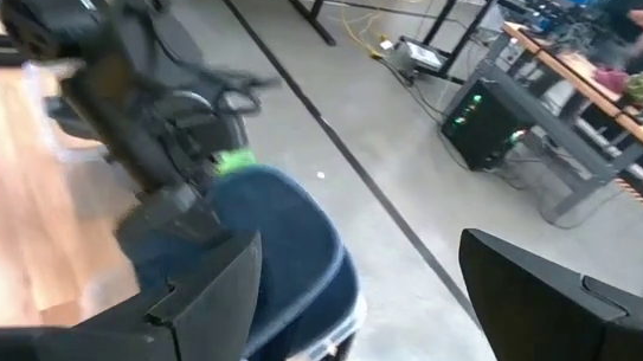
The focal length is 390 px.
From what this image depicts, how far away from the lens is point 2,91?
0.654 meters

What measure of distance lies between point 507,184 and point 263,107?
1.761 m

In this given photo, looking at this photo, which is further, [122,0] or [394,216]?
[394,216]

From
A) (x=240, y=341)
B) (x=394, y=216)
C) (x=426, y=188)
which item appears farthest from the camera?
(x=426, y=188)

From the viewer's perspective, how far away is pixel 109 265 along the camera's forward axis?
0.524 m

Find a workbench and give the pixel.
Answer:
(572, 77)

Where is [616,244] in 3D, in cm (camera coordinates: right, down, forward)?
(206.0, 44.7, 260.7)

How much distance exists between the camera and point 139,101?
31.0cm

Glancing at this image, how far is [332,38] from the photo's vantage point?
335.7 cm

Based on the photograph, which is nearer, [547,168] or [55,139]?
[55,139]

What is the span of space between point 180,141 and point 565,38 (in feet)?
9.550

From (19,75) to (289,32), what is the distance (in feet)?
8.851

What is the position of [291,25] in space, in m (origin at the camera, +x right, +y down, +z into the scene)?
(-0.250, -1.327, 3.284)

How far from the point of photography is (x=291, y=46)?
2.994 metres

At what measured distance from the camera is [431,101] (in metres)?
3.182

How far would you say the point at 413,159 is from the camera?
8.129 feet

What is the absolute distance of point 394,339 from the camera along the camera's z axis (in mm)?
1503

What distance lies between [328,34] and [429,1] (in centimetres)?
248.4
